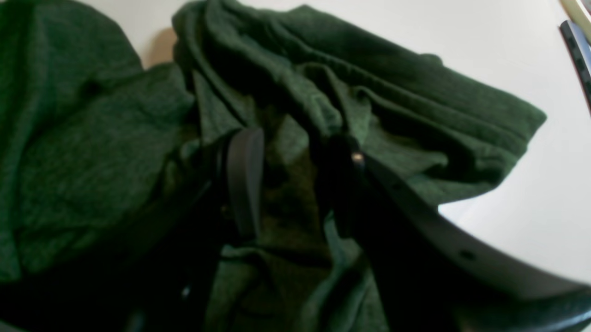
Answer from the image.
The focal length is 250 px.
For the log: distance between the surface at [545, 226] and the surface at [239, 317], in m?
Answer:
0.184
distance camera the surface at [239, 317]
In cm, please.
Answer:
9.4
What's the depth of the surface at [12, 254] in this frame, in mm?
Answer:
83
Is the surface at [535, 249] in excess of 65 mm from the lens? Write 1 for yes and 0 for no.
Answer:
1
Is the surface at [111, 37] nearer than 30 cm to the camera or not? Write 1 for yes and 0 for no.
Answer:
1
